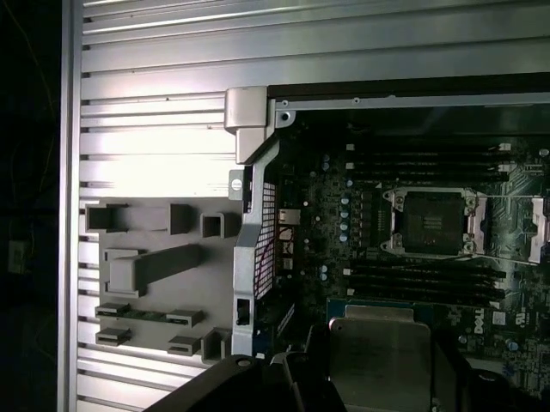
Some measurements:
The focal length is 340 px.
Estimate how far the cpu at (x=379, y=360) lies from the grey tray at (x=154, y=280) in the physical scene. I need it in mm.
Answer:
270
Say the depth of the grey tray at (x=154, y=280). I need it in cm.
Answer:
33.7
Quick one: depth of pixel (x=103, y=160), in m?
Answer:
0.480
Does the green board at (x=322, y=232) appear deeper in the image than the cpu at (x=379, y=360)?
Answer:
yes
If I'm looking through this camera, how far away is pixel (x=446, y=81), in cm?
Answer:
21.1
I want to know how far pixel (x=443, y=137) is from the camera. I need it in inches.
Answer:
13.6
